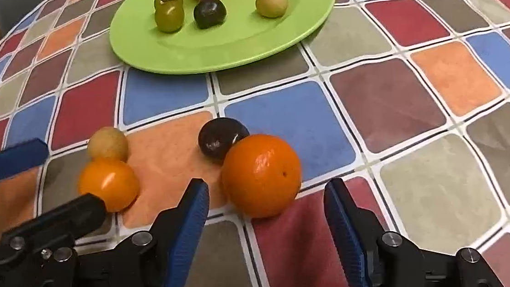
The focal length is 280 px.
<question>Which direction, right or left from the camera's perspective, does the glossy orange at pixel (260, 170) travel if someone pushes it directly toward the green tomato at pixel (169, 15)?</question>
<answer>left</answer>
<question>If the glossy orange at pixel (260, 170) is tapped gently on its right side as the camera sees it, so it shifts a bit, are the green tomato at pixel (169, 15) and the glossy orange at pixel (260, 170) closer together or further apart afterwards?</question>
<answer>closer together</answer>
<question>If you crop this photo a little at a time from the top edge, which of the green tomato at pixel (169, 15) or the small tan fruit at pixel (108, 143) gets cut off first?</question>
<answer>the green tomato</answer>
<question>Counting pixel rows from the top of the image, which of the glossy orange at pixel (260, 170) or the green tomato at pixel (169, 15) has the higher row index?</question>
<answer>the glossy orange</answer>
